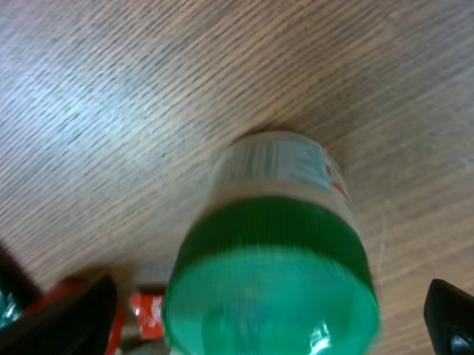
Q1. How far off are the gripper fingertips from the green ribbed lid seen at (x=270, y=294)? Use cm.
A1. 0.8 centimetres.

